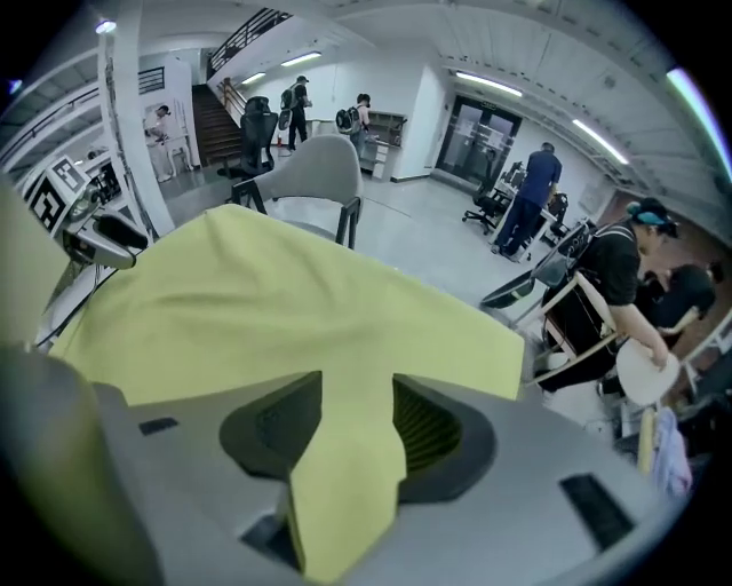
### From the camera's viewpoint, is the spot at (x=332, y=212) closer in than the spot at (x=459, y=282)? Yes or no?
no

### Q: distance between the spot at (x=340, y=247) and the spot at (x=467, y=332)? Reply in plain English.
That's roughly 8.5 in.

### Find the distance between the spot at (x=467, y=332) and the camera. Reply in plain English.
The spot at (x=467, y=332) sits about 7.3 in away.

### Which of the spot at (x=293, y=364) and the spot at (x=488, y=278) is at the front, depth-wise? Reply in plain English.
The spot at (x=293, y=364) is closer.

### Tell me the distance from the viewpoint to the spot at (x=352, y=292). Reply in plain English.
8.2 in from the camera.

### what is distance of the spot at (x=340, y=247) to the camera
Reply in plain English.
10.5 in, roughly.

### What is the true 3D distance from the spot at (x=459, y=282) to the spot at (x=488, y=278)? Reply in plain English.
I'd say 17.3 in.

